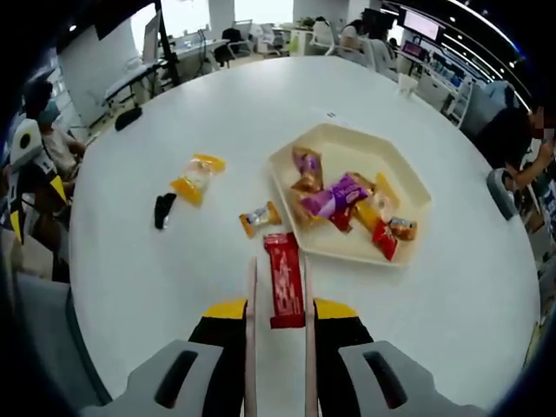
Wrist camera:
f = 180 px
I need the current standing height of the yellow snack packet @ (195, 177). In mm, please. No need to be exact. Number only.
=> 22
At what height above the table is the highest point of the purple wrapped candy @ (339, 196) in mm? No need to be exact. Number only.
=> 37
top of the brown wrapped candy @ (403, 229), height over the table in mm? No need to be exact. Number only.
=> 22
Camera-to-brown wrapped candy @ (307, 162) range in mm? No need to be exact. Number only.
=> 209
